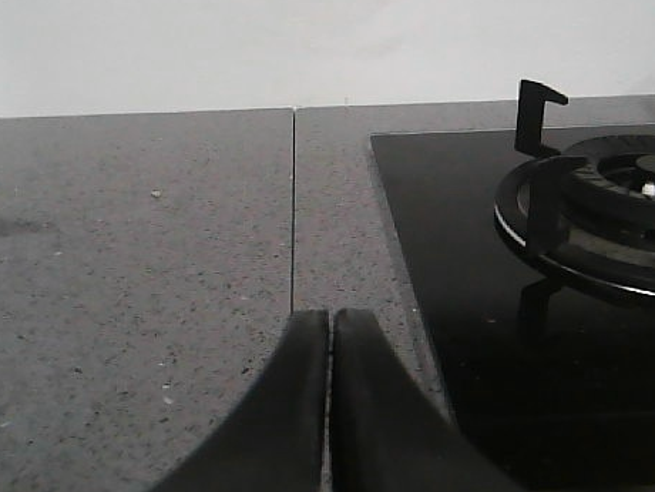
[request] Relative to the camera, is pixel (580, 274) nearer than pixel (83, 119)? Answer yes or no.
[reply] Yes.
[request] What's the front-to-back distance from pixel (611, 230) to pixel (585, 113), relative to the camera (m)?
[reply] The front-to-back separation from pixel (611, 230) back to pixel (585, 113) is 0.254m.
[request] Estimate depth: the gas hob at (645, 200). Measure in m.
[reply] From the lens, the gas hob at (645, 200) is about 0.371m away.
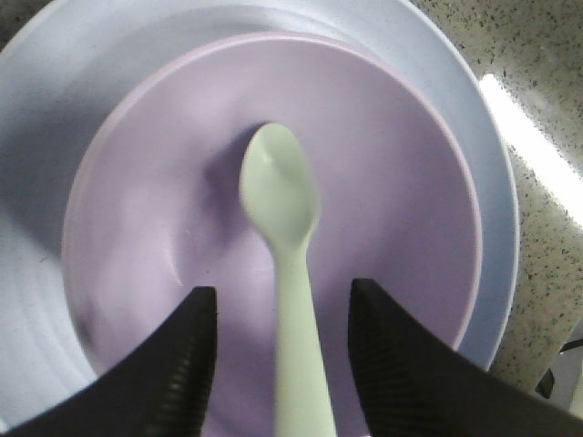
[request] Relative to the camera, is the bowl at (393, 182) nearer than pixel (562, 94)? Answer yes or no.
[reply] Yes.
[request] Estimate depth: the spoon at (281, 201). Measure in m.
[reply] From the lens, the spoon at (281, 201) is about 0.158m away.
